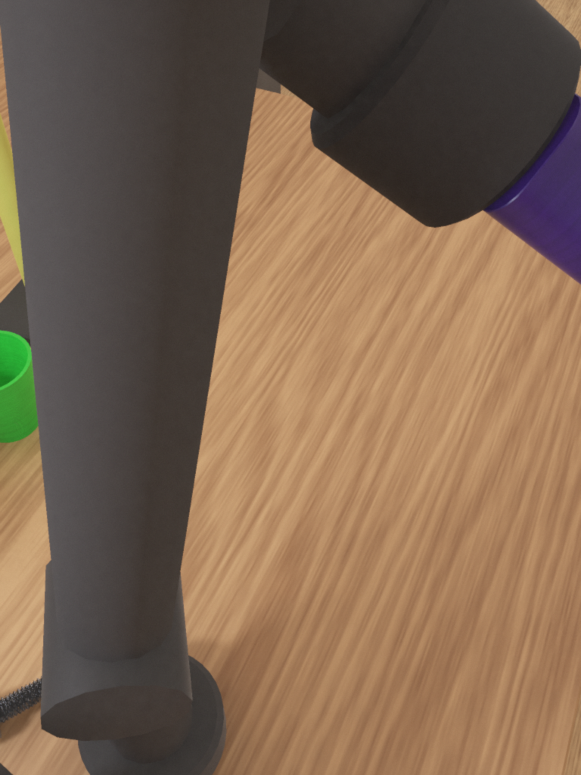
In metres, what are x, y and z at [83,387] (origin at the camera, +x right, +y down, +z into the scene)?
(-0.056, 0.000, 0.202)

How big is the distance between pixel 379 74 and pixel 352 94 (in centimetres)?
1.1

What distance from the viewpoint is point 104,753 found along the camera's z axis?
1.493ft

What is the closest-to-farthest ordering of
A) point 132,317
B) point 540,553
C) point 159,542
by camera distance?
1. point 132,317
2. point 159,542
3. point 540,553

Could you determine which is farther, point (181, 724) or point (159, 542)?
point (181, 724)

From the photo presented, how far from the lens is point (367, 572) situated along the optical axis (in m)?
0.572

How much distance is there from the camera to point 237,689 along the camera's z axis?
0.515m

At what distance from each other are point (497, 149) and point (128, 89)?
0.366ft

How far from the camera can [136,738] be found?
414 mm

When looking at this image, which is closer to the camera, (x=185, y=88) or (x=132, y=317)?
(x=185, y=88)

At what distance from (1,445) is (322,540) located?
0.291 metres

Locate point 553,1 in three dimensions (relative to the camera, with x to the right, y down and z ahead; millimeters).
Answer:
(960, -1411, 2736)

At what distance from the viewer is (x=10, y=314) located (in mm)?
735

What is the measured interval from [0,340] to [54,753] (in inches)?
12.95

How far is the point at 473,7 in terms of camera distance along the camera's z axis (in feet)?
0.637

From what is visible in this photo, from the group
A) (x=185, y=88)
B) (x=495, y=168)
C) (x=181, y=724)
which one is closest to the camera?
(x=185, y=88)

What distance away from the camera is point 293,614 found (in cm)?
55.0

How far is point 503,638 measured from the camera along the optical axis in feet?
1.767

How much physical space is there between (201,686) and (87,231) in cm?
38.9

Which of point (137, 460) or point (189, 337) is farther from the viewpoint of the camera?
point (137, 460)

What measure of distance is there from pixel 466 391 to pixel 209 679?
1.150 ft

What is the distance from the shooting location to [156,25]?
0.133 m

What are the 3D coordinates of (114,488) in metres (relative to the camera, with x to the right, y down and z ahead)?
(-0.055, 0.032, 0.234)
